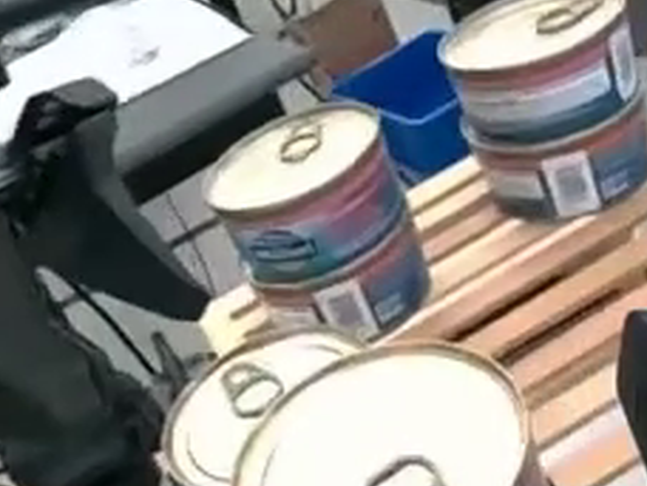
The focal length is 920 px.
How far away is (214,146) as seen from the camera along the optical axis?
88.9 cm

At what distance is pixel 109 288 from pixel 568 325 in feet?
0.641

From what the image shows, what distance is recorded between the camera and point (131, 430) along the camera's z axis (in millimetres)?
550

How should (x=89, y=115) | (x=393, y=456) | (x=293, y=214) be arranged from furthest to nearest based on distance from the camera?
(x=293, y=214) → (x=89, y=115) → (x=393, y=456)

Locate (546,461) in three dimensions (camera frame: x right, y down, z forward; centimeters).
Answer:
(7.7, 7.6, 33.7)

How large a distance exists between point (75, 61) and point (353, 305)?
787 mm

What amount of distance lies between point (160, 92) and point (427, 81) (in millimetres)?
1879

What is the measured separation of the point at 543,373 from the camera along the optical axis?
369mm

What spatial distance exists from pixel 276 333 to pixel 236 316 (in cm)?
11.1

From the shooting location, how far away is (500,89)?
16.44 inches

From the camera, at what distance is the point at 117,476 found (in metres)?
0.562

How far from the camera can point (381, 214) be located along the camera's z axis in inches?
15.84

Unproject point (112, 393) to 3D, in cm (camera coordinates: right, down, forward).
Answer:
(-12.6, 8.9, 54.2)

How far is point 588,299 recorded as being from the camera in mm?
397

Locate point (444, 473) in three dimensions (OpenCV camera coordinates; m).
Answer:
(0.030, 0.058, 0.242)

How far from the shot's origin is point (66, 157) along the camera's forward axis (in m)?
0.316

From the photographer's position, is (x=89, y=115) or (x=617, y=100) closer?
(x=89, y=115)

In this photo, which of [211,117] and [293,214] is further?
[211,117]

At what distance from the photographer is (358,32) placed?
2.985 m

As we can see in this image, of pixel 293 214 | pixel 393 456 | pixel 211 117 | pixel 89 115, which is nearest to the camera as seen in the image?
pixel 393 456

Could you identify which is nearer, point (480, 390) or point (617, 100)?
point (480, 390)

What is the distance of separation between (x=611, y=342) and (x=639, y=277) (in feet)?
0.151

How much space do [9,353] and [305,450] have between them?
0.938ft
